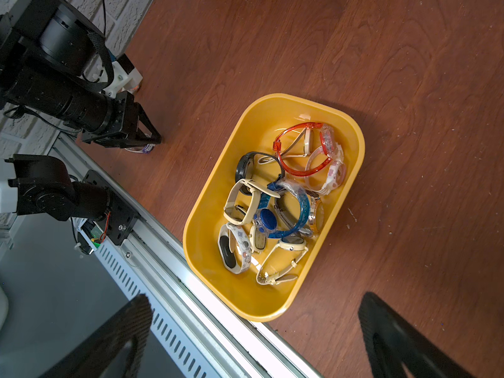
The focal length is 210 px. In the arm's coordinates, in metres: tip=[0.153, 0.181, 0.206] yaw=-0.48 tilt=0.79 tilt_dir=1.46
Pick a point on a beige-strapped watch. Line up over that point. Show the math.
Beige-strapped watch: at (292, 243)
Where the gripper would land: (303, 274)
Error right in the image ≈ -0.016 m
Error up in the image ≈ 0.030 m
Image right, in the arm's axes = (cos(yaw), sin(yaw)) = (cos(-0.48), sin(-0.48)) = (0.887, -0.462)
Image up, in the arm's axes = (-sin(yaw), cos(yaw)) = (0.462, 0.887)
Move = error right × image right + error up × image up = -0.016 × (0.887, -0.462) + 0.030 × (0.462, 0.887) = (0.000, 0.034) m
Target = tip + move = (0.153, 0.181) + (0.000, 0.034) = (0.153, 0.215) m
Distance to move = √(0.000² + 0.034²) = 0.034 m
Lined up already (within 0.02 m)? 0.034 ≥ 0.02, so no
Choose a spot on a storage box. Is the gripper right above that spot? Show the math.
Storage box: at (277, 111)
Where the gripper would land: (303, 274)
Error right in the image ≈ -0.029 m
Error up in the image ≈ 0.199 m
Image right, in the arm's axes = (cos(yaw), sin(yaw)) = (cos(-0.48), sin(-0.48)) = (0.887, -0.462)
Image up, in the arm's axes = (-sin(yaw), cos(yaw)) = (0.462, 0.887)
Move = error right × image right + error up × image up = -0.029 × (0.887, -0.462) + 0.199 × (0.462, 0.887) = (0.066, 0.190) m
Target = tip + move = (0.153, 0.181) + (0.066, 0.190) = (0.219, 0.371) m
Distance to move = √(0.066² + 0.190²) = 0.201 m
Lined up (within 0.02 m)? 0.201 ≥ 0.02, so no
